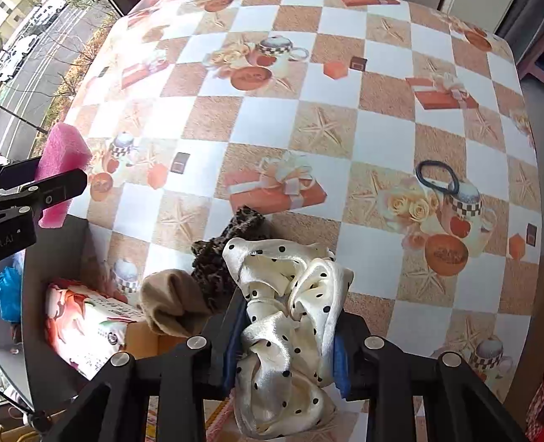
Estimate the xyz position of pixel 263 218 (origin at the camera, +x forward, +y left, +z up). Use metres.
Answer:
(0.239, 0.008, 0.003)

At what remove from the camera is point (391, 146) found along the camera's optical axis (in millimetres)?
241

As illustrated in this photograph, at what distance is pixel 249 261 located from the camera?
0.120 m

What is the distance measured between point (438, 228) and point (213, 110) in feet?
0.920

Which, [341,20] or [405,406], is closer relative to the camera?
[405,406]

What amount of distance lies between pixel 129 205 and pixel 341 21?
0.375 m

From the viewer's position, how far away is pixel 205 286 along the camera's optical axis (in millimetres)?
216

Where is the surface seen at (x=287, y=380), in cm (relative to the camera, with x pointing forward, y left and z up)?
(7.8, -0.5, -5.5)

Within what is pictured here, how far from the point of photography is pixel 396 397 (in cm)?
4.7

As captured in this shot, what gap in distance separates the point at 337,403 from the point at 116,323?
0.226 meters

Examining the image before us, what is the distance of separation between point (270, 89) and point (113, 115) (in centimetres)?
24.5

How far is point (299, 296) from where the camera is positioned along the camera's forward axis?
0.100 m

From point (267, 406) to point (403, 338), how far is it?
0.188 meters

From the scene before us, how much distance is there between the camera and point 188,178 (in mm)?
275

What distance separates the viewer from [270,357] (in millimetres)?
82

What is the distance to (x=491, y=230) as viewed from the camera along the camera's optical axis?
0.204 m

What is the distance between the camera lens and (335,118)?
0.256 meters

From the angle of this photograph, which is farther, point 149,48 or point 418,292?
point 149,48

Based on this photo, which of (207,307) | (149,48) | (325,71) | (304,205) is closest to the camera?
(207,307)

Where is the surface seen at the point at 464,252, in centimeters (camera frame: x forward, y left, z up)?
(20.8, -19.4, -3.1)

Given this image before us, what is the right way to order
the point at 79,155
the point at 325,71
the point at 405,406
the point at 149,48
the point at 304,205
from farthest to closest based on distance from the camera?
the point at 149,48 → the point at 325,71 → the point at 304,205 → the point at 79,155 → the point at 405,406

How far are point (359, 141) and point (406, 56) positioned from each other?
0.514 ft

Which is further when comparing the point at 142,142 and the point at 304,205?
the point at 142,142
